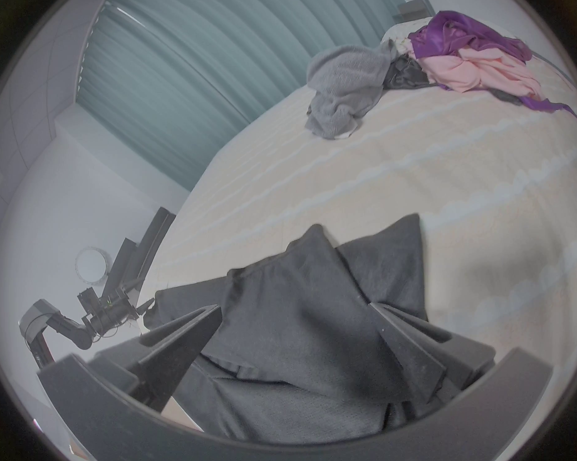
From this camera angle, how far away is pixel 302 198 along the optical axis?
21.0 centimetres

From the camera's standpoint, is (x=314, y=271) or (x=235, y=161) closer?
(x=314, y=271)

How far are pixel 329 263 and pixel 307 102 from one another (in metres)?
0.592

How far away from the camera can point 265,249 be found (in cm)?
20.6

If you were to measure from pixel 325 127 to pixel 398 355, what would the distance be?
279 mm

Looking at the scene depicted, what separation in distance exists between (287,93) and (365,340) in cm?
158.0

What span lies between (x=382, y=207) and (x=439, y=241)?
0.057m

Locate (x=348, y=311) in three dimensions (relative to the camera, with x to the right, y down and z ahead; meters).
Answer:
(0.039, 0.054, 0.096)

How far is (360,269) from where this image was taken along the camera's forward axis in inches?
4.25

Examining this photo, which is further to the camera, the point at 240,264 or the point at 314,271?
the point at 240,264

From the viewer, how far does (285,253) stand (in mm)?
166

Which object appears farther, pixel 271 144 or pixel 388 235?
pixel 271 144

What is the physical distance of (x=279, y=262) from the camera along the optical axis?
163 millimetres

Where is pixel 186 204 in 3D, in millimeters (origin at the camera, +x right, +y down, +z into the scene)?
(-637, -161, 892)

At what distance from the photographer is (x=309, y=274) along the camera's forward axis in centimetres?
13.2

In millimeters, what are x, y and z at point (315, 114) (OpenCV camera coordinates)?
(43, -191, 225)

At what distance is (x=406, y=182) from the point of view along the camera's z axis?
0.128m

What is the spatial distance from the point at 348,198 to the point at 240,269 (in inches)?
6.23

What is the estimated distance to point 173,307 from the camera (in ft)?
0.924

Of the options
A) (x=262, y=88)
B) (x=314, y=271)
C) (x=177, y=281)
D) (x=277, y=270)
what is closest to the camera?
(x=314, y=271)

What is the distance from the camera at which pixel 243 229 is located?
0.267m

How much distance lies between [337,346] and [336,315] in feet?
0.069

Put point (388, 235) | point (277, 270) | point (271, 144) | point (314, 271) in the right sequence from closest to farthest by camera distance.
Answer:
point (388, 235) → point (314, 271) → point (277, 270) → point (271, 144)
